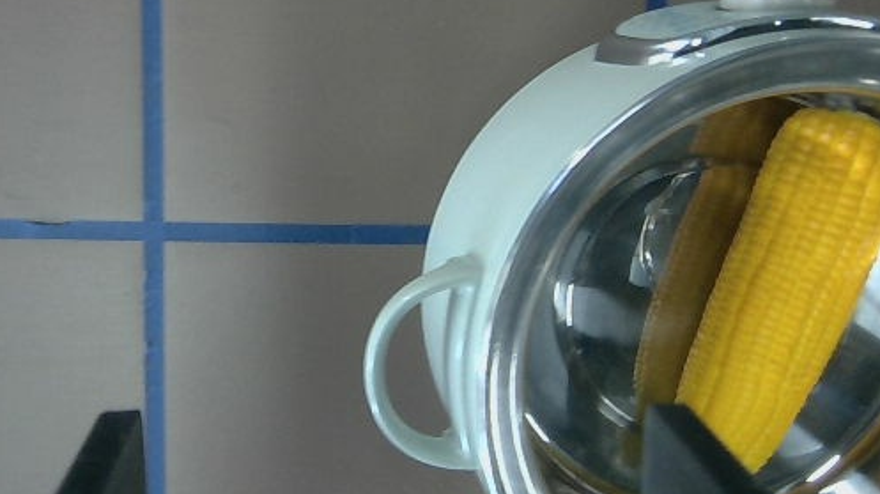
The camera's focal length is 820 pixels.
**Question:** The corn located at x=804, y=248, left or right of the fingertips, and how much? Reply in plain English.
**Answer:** The side offset from the fingertips to the corn located at x=804, y=248 works out to 17.2 cm to the right.

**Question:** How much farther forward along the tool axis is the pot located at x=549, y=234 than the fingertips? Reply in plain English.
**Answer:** The axial distance from the jaws to the pot located at x=549, y=234 is 10.8 cm.

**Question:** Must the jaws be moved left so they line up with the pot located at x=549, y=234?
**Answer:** No.

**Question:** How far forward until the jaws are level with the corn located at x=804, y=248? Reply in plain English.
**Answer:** Along where the gripper points, the separation between its tips and the corn located at x=804, y=248 is 15.2 cm.

